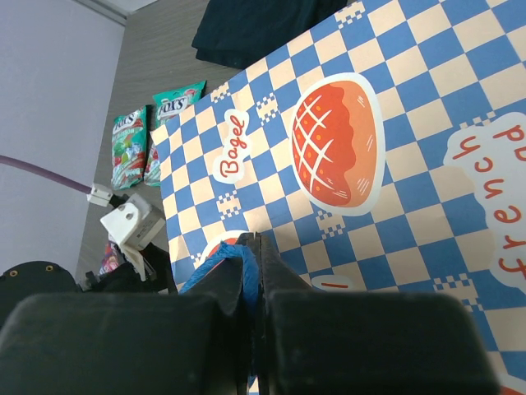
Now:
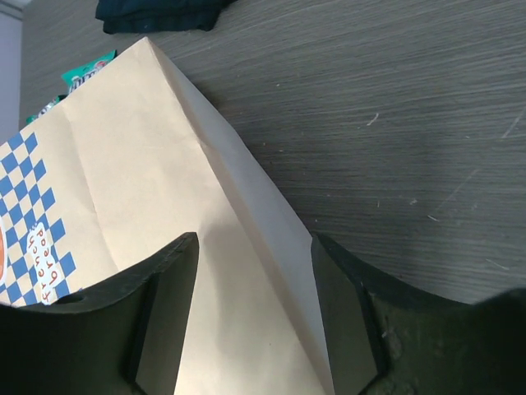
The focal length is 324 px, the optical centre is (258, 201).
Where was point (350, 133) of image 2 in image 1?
hidden
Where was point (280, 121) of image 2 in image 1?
hidden
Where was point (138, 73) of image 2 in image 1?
hidden
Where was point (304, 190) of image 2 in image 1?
hidden
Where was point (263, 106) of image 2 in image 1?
hidden
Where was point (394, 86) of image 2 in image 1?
hidden
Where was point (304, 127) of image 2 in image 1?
hidden
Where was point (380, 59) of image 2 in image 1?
hidden
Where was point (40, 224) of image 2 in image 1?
moved
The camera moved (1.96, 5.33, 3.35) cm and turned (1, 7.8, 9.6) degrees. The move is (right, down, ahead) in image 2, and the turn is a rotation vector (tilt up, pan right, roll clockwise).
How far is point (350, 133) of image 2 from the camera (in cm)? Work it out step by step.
In image 1: hidden, so can't triangulate
Estimated depth ≈ 26.7 cm
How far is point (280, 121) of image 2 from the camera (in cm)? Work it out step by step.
In image 1: hidden, so can't triangulate
Estimated depth ≈ 30.7 cm
